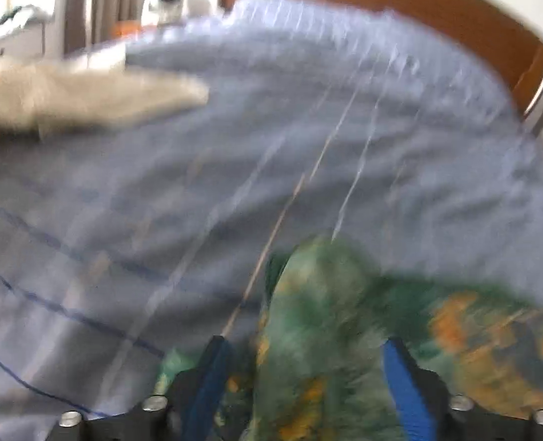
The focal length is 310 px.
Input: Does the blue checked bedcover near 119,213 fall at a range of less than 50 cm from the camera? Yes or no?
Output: Yes.
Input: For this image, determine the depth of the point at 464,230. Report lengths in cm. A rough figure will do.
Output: Roughly 32 cm.
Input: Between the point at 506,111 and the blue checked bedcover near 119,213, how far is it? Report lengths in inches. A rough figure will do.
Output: Roughly 57 in.
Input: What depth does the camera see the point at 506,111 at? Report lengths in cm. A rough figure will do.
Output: Roughly 100 cm.
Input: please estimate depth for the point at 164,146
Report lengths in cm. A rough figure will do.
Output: Roughly 28 cm.
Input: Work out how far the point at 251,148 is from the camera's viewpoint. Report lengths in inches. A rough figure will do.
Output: Roughly 12 in.
